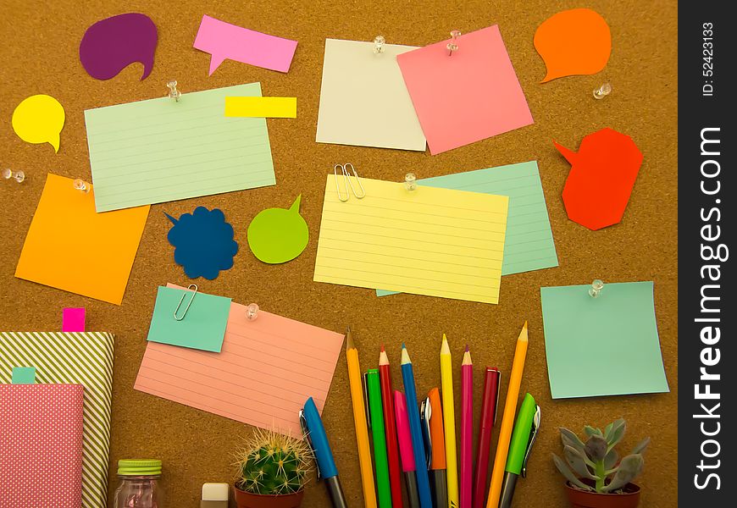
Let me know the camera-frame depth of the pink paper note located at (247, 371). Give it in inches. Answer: Looks like 21.8 inches.
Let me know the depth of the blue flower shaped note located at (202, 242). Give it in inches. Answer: Looks like 22.1 inches.
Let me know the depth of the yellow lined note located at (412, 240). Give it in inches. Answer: Looks like 22.1 inches.
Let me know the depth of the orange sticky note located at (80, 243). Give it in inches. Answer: Looks like 22.2 inches.
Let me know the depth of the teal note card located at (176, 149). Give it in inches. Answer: Looks like 22.4 inches.
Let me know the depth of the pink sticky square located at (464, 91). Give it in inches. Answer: Looks like 22.6 inches.
